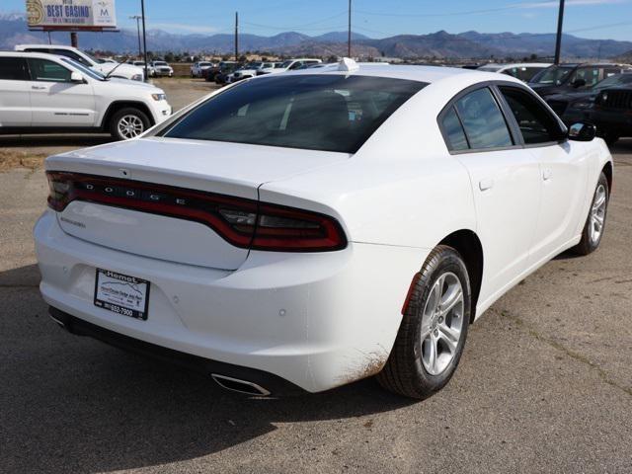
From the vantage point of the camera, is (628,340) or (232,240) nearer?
(232,240)

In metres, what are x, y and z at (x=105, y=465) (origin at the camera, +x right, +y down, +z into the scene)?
(-0.86, 0.94, 2.66)

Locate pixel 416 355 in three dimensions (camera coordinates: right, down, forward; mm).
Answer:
(456, 541, 2951)

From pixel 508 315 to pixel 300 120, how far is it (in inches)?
78.8

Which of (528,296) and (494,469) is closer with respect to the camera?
(494,469)

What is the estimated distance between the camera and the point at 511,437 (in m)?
2.88

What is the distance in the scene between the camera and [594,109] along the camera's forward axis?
13.0 metres

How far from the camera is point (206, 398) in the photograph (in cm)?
322

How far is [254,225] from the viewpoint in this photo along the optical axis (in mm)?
2494

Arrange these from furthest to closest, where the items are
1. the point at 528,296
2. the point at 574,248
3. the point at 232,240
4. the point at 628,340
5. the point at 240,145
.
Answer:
the point at 574,248 > the point at 528,296 > the point at 628,340 > the point at 240,145 > the point at 232,240

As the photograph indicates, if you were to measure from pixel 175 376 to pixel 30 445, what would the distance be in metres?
0.82

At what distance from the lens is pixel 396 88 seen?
3.52 m

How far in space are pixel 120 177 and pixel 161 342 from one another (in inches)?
28.1

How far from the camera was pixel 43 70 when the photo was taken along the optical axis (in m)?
11.6

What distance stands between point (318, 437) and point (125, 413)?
3.03 feet

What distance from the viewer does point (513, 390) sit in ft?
10.9

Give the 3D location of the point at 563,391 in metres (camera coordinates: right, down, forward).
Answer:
(1.26, 0.79, 3.31)

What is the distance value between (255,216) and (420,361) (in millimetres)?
1098

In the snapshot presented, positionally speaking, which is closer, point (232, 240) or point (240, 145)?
point (232, 240)

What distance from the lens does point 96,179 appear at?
2846 millimetres

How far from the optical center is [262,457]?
274 centimetres

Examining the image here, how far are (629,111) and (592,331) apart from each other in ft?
31.7

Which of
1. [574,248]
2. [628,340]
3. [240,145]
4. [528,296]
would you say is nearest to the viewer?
[240,145]
